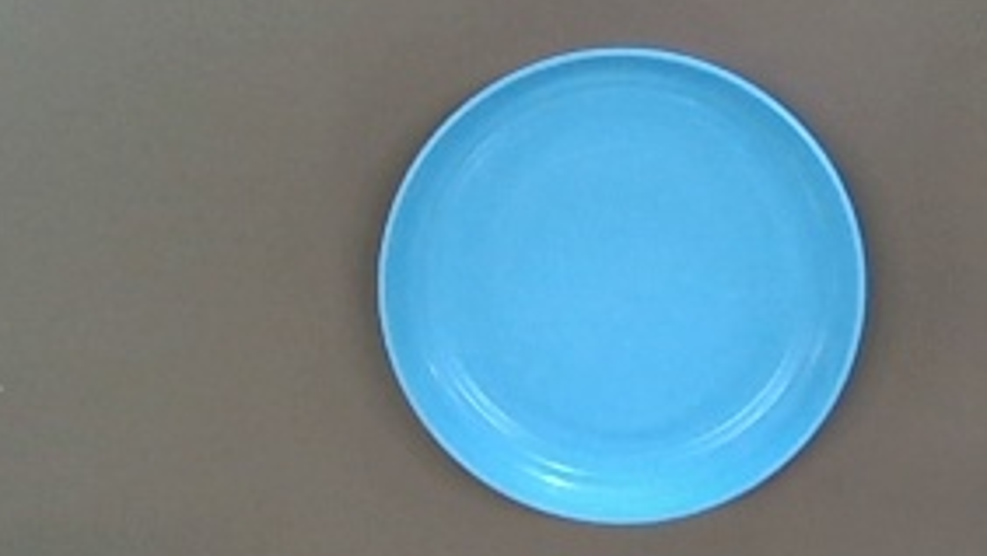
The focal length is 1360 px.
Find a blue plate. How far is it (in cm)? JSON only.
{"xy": [624, 243], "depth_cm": 57.3}
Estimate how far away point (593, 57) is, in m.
0.546
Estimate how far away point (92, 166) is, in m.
0.571
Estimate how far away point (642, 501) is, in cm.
58.9
